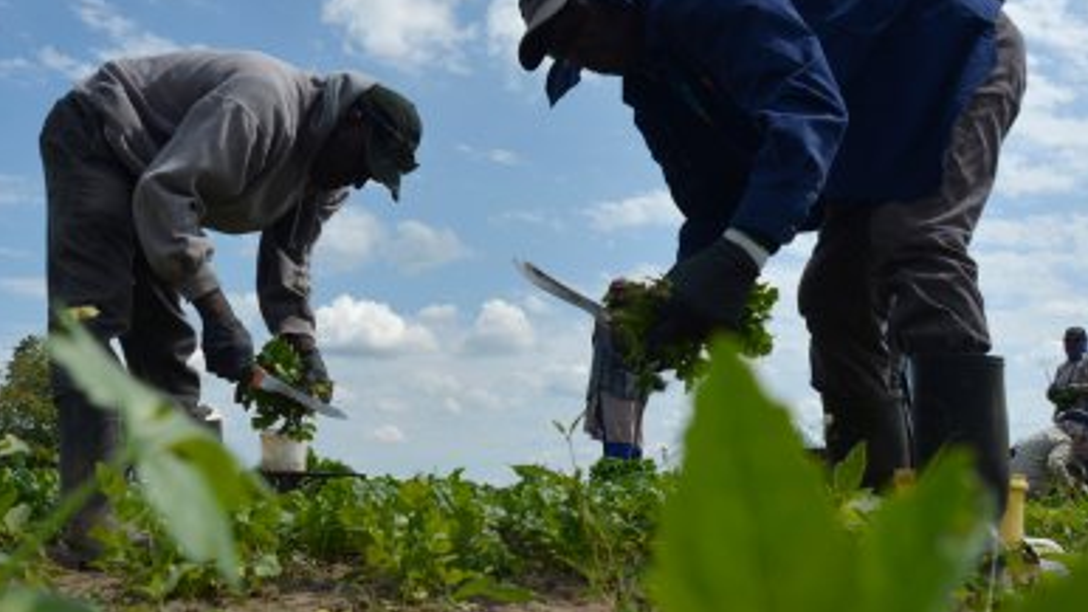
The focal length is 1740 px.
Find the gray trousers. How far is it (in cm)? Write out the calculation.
Location: (906, 274)
Opposite edges: (832, 455), (1018, 32)
Size in pixels = √((1018 - 832)² + (455 - 32)²) = 462 px
True size ≈ 91.1 cm
Distance = focal length × true size / size in pixels = 1740 × 91.1 / 462 = 343.1 cm
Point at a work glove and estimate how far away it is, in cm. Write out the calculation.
Location: (703, 297)
Opposite edges: (649, 356), (745, 252)
Size in pixels = √((745 - 649)² + (356 - 252)²) = 142 px
True size ≈ 25.8 cm
Distance = focal length × true size / size in pixels = 1740 × 25.8 / 142 = 316.1 cm
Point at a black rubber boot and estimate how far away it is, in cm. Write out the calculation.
Location: (962, 413)
Opposite edges: (937, 356), (999, 509)
Size in pixels = √((999 - 937)² + (509 - 356)²) = 165 px
True size ≈ 28.5 cm
Distance = focal length × true size / size in pixels = 1740 × 28.5 / 165 = 300.5 cm
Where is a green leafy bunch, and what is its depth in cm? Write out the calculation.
Location: (683, 353)
Opposite edges: (613, 328), (773, 337)
Size in pixels = √((773 - 613)² + (337 - 328)²) = 160 px
True size ≈ 30.8 cm
Distance = focal length × true size / size in pixels = 1740 × 30.8 / 160 = 334.9 cm
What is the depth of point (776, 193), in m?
3.12
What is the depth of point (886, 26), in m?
3.52
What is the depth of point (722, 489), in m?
1.08
